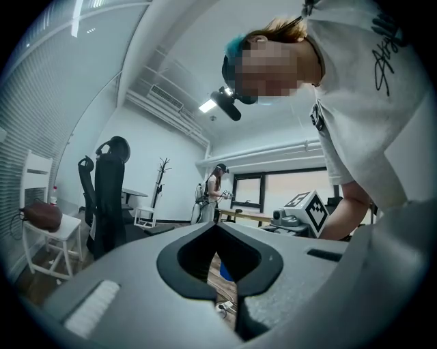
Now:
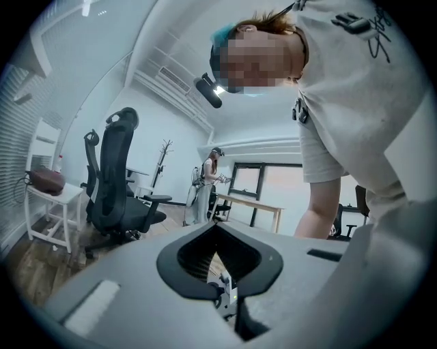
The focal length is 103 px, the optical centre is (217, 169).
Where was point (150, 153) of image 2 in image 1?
[148, 172]
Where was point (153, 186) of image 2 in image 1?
[154, 206]
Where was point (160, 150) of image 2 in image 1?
[158, 169]
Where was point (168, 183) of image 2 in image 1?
[169, 202]
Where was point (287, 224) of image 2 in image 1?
hidden
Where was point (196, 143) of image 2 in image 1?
[193, 158]
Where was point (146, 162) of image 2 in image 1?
[144, 183]
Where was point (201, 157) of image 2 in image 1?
[200, 171]
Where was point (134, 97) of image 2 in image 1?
[128, 117]
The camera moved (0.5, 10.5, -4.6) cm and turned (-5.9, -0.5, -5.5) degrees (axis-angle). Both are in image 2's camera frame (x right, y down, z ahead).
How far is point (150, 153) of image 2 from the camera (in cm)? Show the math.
Match in image 1: (148, 172)
Lens distortion: too large to triangulate
Estimated depth ≈ 240.3 cm
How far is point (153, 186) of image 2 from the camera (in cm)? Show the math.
Match in image 1: (154, 206)
Lens distortion: too large to triangulate
Estimated depth ≈ 242.0 cm
